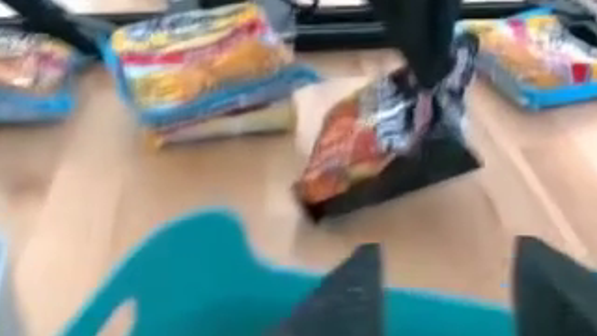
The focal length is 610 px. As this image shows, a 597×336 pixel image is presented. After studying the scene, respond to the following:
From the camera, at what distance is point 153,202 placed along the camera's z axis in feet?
1.313

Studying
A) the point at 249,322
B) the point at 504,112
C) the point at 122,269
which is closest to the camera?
the point at 122,269

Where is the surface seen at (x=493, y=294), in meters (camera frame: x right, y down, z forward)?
(0.106, 0.068, 0.317)

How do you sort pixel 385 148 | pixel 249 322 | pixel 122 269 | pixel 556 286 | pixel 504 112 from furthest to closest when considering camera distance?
pixel 504 112 → pixel 385 148 → pixel 249 322 → pixel 122 269 → pixel 556 286

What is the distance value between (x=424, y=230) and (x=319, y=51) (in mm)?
277

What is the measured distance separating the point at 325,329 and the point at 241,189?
0.338m

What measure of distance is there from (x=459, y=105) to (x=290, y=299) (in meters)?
0.163

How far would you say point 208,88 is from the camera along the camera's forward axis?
1.412 ft

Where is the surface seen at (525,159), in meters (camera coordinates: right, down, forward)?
(0.165, -0.006, 0.424)

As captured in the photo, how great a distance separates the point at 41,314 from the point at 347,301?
0.283m

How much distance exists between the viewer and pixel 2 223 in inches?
15.29

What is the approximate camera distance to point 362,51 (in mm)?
589

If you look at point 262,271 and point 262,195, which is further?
point 262,195

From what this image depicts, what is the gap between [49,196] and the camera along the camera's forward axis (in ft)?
1.347

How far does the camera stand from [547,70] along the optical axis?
1.573 ft

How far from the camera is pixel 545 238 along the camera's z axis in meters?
0.353

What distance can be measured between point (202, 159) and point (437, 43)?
0.189m

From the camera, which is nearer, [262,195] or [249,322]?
[249,322]

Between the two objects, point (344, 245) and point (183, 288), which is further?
point (344, 245)

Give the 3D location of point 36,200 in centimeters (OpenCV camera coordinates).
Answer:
(-16.4, 2.1, 40.7)

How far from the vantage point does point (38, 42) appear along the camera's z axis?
53.6 centimetres

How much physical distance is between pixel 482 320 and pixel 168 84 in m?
0.278

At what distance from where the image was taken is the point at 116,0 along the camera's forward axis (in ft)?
2.335
